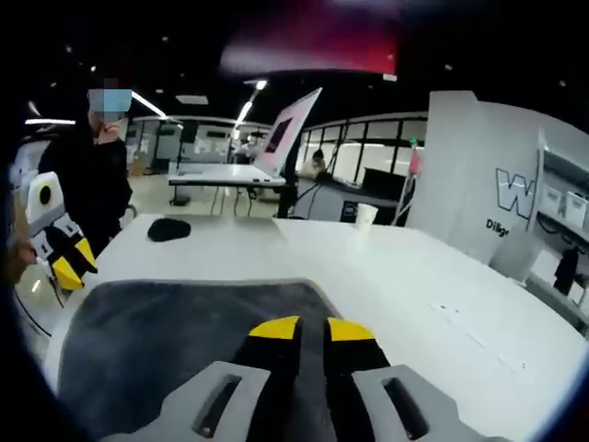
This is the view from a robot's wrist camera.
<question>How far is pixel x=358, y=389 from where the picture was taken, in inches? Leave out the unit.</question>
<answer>1.8</answer>
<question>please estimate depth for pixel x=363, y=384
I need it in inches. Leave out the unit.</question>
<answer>1.9</answer>
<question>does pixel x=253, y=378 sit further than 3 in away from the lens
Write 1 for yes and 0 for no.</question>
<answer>0</answer>
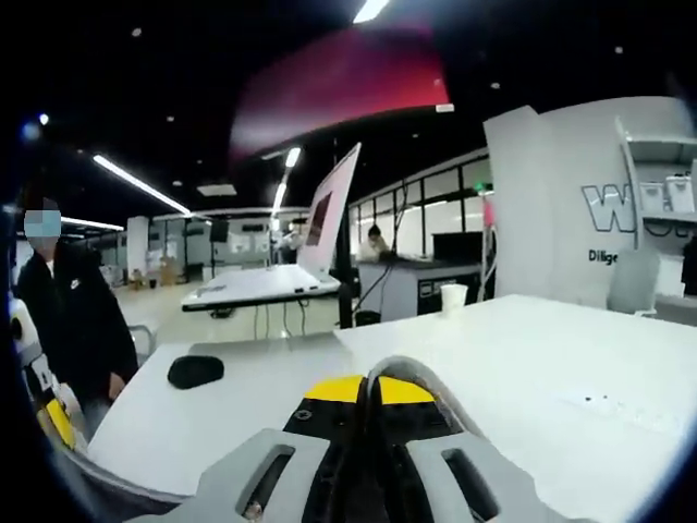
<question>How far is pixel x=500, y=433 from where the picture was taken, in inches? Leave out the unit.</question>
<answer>4.2</answer>
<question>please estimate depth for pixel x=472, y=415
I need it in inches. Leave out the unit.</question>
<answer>5.2</answer>
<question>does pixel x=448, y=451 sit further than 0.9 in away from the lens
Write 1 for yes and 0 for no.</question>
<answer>1</answer>
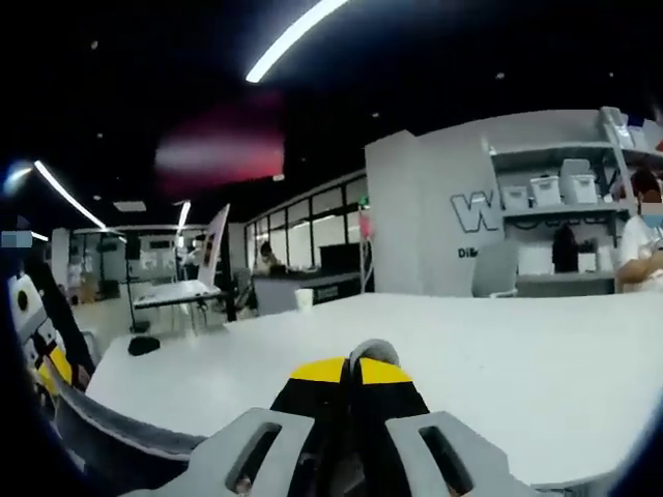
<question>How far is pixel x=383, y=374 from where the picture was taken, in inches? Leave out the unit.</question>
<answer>3.5</answer>
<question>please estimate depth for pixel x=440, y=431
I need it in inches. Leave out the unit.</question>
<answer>1.8</answer>
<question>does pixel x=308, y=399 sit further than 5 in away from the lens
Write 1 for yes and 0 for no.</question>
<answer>0</answer>
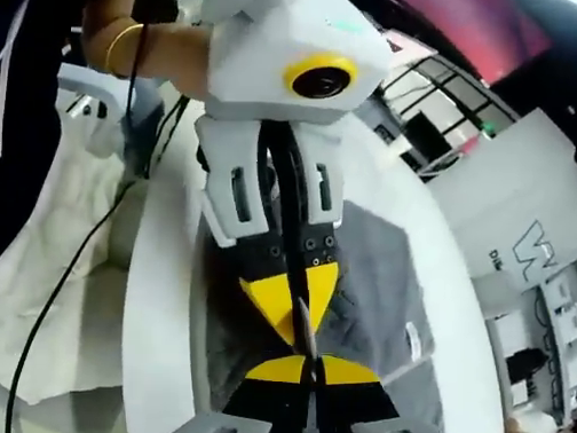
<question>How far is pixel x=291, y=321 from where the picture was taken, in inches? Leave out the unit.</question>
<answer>5.2</answer>
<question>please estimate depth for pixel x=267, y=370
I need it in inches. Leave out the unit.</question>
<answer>3.3</answer>
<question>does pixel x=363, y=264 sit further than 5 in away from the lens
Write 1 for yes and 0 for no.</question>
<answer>1</answer>
